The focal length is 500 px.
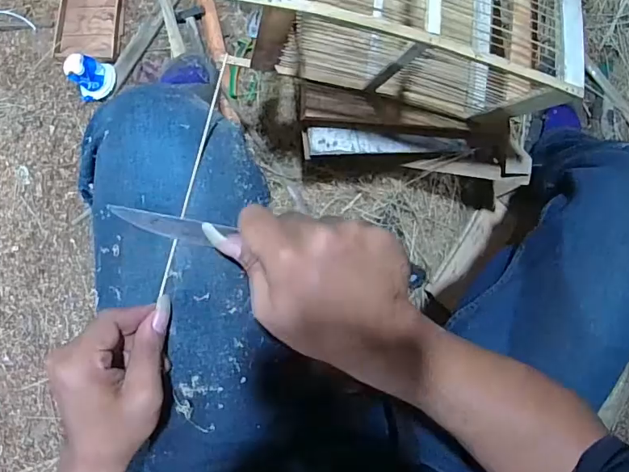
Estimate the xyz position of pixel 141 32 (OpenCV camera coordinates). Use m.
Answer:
(-0.291, -0.365, 0.795)

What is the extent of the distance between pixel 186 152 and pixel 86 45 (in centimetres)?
62.7

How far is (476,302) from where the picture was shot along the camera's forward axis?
0.504m

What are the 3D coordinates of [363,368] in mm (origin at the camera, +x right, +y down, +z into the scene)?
(34, 83, 310)

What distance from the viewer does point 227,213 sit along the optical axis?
34.4 cm

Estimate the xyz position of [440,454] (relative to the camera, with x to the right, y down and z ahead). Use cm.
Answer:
(13.1, 20.2, 43.4)

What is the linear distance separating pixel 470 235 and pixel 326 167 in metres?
0.291

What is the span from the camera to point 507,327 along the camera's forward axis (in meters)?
0.435

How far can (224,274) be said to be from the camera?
1.148ft

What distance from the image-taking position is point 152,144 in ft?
1.058

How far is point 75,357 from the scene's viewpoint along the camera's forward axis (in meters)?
0.283

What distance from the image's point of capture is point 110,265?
344mm

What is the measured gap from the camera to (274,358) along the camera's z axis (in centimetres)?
41.3

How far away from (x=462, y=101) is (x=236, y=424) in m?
0.464

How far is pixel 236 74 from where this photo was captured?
2.684 ft
